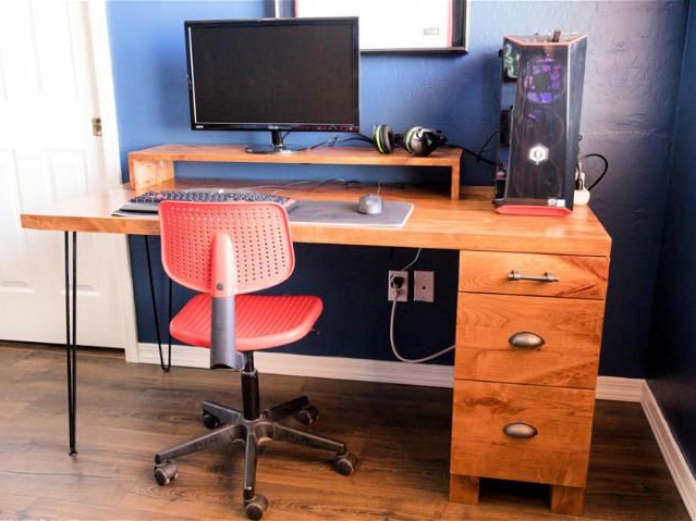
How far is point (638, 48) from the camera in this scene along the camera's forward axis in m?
1.98

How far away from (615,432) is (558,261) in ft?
2.80

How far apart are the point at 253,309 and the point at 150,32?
1123 millimetres

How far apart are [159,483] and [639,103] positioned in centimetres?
184

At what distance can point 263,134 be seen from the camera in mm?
2299

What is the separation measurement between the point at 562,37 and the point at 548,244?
55 centimetres

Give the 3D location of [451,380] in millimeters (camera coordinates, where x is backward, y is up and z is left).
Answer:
(-2361, -437, -378)

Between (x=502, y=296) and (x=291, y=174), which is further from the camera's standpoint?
(x=291, y=174)

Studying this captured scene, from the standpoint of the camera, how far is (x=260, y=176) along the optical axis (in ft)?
7.63

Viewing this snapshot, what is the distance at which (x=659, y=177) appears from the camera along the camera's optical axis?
6.82 ft

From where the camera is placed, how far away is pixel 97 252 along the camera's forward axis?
257 centimetres

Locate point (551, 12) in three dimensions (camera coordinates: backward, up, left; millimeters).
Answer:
(-1998, 768, -630)

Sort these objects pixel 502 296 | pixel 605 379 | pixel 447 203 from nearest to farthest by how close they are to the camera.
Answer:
pixel 502 296, pixel 447 203, pixel 605 379

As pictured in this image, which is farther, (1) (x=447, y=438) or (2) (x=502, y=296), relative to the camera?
(1) (x=447, y=438)

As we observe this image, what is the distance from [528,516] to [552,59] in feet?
3.86

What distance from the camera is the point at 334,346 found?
2442 mm

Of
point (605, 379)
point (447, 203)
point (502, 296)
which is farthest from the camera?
point (605, 379)

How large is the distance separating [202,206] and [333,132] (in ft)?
2.44

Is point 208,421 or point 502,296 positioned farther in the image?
point 208,421

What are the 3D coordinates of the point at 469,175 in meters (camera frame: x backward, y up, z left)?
(-2.18, 0.29, -0.41)

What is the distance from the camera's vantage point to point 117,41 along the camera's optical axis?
2296 millimetres

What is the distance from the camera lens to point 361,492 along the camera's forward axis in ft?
5.89

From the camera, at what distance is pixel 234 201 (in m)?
1.52
